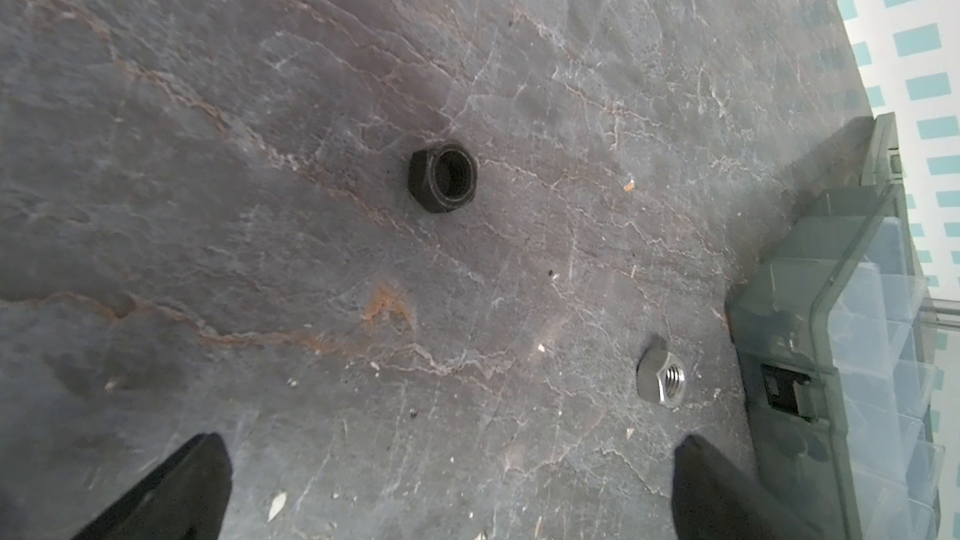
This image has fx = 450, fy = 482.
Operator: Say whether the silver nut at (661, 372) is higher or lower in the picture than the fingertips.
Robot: higher
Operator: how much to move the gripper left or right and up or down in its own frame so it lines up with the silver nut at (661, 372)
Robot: 10.6 centimetres right, 7.6 centimetres down
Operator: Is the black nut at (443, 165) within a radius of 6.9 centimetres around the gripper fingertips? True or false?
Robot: false
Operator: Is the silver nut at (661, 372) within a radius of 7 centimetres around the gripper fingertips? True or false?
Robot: false
